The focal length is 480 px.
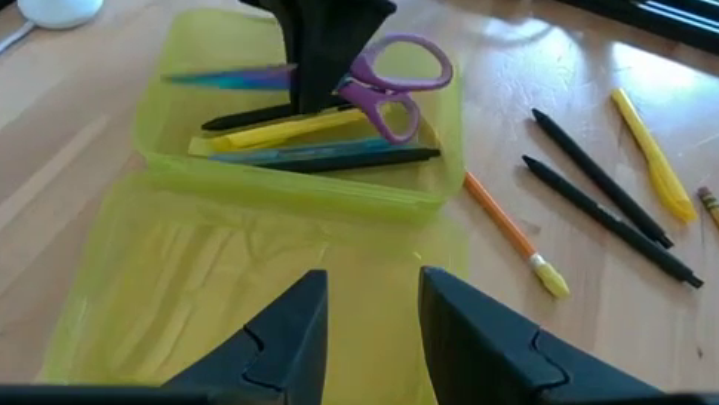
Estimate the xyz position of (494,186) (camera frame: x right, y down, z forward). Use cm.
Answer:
(10.1, -1.2, 37.5)

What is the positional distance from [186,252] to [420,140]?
19.3cm

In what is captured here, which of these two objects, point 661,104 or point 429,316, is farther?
point 661,104

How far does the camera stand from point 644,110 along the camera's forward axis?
45.7cm

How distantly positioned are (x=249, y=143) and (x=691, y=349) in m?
0.32

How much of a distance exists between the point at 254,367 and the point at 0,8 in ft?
1.59

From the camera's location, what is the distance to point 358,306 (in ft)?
0.97

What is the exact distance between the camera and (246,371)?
0.06 meters

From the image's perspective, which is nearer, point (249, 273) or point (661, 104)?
point (249, 273)

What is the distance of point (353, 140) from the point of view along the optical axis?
14.34 inches

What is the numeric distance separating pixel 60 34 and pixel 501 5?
1.418 feet

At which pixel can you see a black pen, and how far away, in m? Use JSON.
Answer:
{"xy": [346, 159], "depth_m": 0.349}

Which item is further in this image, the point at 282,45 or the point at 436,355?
the point at 282,45

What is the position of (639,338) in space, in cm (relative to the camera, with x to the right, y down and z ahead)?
(17.9, 8.8, 32.1)

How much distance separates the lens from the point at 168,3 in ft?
1.43

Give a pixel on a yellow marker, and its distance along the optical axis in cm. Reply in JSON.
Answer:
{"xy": [283, 129], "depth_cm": 34.8}

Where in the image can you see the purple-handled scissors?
(401, 76)

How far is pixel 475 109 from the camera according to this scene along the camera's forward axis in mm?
421

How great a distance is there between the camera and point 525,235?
1.157 ft

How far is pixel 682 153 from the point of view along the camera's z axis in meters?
0.43
